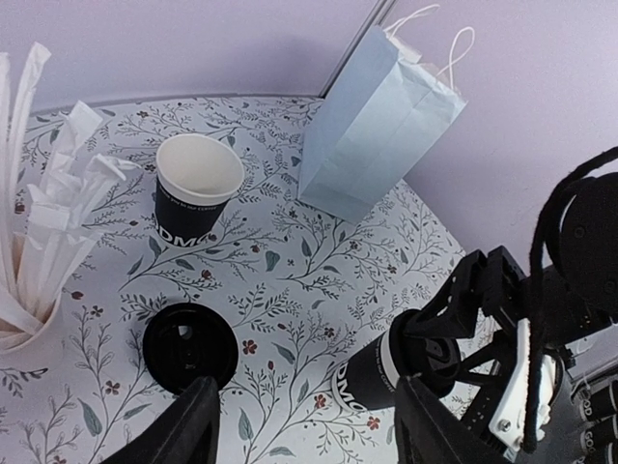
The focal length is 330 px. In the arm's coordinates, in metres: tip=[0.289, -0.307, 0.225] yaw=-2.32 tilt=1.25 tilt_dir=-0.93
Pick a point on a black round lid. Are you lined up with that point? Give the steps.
Black round lid: pixel (189, 343)
Where the gripper would land if lowered straight down: (188, 439)
Offset right in the image ≈ -0.014 m
Offset up in the image ≈ 0.091 m
Image right, in the arm's axes = (cos(yaw), sin(yaw)) = (cos(-2.32), sin(-2.32)) = (-0.681, -0.732)
Image up, in the arm's axes = (-sin(yaw), cos(yaw)) = (0.732, -0.681)
Move = offset right × image right + offset up × image up = -0.014 × (-0.681, -0.732) + 0.091 × (0.732, -0.681) = (0.076, -0.052) m
Target = tip + move = (0.289, -0.307) + (0.076, -0.052) = (0.365, -0.359) m
Length of the move = √(0.076² + (-0.052)²) = 0.092 m
Lined up (within 0.02 m)? 0.092 ≥ 0.02, so no
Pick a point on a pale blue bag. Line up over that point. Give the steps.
Pale blue bag: pixel (389, 106)
Where the gripper would land if lowered straight down: (188, 439)
Offset right in the image ≈ 0.124 m
Offset up in the image ≈ 0.347 m
Image right, in the arm's axes = (cos(yaw), sin(yaw)) = (cos(-2.32), sin(-2.32)) = (-0.681, -0.732)
Image up, in the arm's axes = (-sin(yaw), cos(yaw)) = (0.732, -0.681)
Move = offset right × image right + offset up × image up = 0.124 × (-0.681, -0.732) + 0.347 × (0.732, -0.681) = (0.170, -0.327) m
Target = tip + move = (0.289, -0.307) + (0.170, -0.327) = (0.459, -0.634) m
Length of the move = √(0.170² + (-0.327)²) = 0.369 m
Already lined up (within 0.02 m)? 0.369 ≥ 0.02, so no
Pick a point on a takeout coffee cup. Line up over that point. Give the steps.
Takeout coffee cup: pixel (42, 352)
Where the gripper would land if lowered straight down: (188, 439)
Offset right in the image ≈ -0.125 m
Offset up in the image ≈ 0.023 m
Image right, in the arm's axes = (cos(yaw), sin(yaw)) = (cos(-2.32), sin(-2.32)) = (-0.681, -0.732)
Image up, in the arm's axes = (-sin(yaw), cos(yaw)) = (0.732, -0.681)
Move = offset right × image right + offset up × image up = -0.125 × (-0.681, -0.732) + 0.023 × (0.732, -0.681) = (0.102, 0.076) m
Target = tip + move = (0.289, -0.307) + (0.102, 0.076) = (0.391, -0.231) m
Length of the move = √(0.102² + 0.076²) = 0.127 m
Already lined up (within 0.02 m)? 0.127 ≥ 0.02, so no
